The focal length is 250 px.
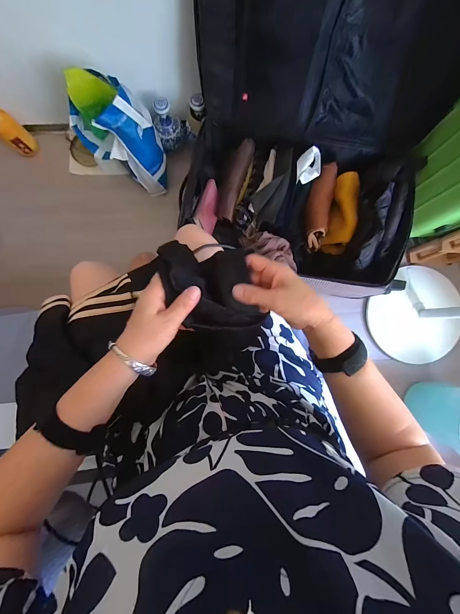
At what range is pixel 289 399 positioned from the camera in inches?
14.82

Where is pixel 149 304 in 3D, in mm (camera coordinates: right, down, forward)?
(-93, -3, 292)

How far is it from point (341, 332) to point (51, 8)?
82.18 inches

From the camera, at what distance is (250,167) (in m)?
0.88

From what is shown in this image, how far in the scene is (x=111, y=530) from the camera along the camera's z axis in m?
0.19

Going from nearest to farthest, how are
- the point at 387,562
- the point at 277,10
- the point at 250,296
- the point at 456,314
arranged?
the point at 387,562, the point at 250,296, the point at 277,10, the point at 456,314

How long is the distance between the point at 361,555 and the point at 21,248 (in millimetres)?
1746

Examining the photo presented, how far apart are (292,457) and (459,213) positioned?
902 millimetres

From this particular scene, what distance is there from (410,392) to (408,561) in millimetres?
1046

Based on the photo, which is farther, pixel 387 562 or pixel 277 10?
pixel 277 10

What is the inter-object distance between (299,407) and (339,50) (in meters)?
0.89

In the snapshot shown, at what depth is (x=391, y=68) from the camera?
25.97 inches

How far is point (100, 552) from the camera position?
7.13 inches

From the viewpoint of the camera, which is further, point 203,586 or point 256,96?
point 256,96

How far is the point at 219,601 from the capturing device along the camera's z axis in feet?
0.47

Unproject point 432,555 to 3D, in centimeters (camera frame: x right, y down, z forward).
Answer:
(11.1, 13.6, 13.4)

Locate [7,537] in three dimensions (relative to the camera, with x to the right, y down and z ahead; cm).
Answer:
(-20.8, 21.6, 23.1)

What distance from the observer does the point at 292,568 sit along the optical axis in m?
0.15

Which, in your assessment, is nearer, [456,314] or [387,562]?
[387,562]

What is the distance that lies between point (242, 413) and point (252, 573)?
0.19 m

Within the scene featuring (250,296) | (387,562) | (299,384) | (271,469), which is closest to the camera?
(387,562)

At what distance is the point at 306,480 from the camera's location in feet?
0.62

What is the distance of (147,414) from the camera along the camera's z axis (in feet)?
1.27
